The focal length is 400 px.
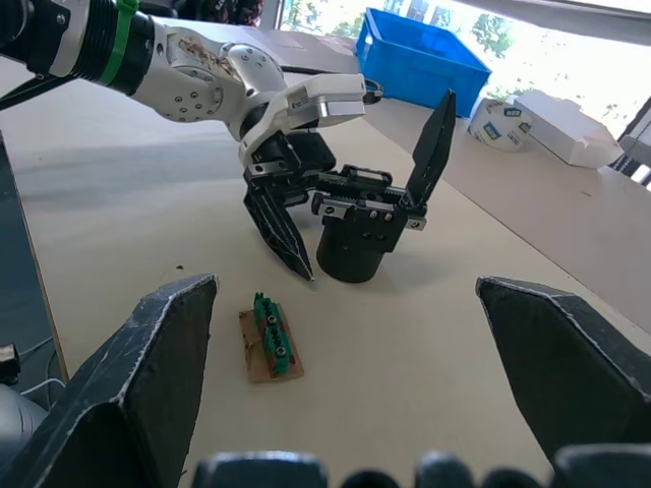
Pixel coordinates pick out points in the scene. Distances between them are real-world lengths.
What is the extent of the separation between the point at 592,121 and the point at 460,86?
0.723ft

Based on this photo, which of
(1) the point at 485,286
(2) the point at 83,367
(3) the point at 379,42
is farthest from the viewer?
(3) the point at 379,42

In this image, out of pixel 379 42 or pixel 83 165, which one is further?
pixel 379 42

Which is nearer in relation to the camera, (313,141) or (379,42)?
(313,141)

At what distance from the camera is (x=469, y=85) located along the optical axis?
62.0 cm

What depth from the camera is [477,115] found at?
1.942ft

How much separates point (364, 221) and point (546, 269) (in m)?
0.216

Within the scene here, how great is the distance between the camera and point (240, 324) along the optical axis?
23.7 cm

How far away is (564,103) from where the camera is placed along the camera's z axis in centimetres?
64.1

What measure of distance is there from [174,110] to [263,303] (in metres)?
0.166

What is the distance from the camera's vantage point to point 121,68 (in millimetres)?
265

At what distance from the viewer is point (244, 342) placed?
228mm

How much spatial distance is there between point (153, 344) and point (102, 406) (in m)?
0.012

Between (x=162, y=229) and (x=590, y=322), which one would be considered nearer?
(x=590, y=322)

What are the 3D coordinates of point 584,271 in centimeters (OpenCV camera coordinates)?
(24.7, 2.8, 37.9)

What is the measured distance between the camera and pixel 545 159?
2.096 feet

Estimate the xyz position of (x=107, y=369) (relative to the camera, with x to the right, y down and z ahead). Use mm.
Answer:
(-33, 20, 61)

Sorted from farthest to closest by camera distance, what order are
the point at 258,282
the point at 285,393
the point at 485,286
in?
the point at 258,282 → the point at 285,393 → the point at 485,286

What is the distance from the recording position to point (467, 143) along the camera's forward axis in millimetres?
596

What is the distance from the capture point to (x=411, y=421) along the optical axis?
21.5 centimetres

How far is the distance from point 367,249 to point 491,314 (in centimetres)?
17.4

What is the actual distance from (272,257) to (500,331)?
0.209 metres

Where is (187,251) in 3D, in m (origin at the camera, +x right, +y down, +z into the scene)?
(-0.094, 0.006, 0.272)
